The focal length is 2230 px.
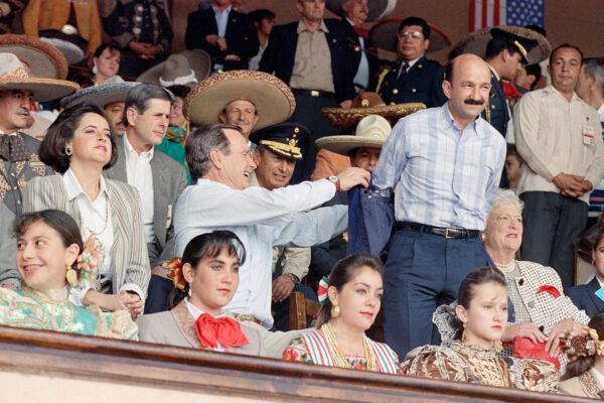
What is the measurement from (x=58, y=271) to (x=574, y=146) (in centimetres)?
625

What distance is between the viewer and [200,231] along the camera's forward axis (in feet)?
27.9

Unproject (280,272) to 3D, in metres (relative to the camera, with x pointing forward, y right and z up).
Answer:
(10.84, -0.11, -0.35)

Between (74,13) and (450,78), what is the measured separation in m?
6.15

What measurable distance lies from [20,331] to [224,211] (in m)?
2.59

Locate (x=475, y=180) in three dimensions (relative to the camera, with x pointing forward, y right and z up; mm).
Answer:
(9227, 719, 85)

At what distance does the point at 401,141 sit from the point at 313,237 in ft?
2.03

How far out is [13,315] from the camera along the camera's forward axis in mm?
6848

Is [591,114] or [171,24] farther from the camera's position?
[171,24]

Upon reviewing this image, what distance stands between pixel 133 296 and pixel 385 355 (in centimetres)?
96

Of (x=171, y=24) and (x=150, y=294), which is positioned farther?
(x=171, y=24)

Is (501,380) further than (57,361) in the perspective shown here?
Yes

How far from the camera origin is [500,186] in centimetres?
1293

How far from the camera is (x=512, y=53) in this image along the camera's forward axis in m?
13.5

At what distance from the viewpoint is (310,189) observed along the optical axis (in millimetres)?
8359

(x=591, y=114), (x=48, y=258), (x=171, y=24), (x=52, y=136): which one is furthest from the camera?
(x=171, y=24)

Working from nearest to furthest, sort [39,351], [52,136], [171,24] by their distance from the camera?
[39,351]
[52,136]
[171,24]

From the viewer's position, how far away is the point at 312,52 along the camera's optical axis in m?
14.6

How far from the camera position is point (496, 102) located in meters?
12.7

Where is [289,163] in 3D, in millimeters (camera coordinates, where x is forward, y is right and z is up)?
(11078, -63, 188)

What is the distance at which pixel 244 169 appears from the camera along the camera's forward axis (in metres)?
8.79

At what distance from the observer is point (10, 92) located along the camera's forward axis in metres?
9.87

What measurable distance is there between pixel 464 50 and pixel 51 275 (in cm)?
826
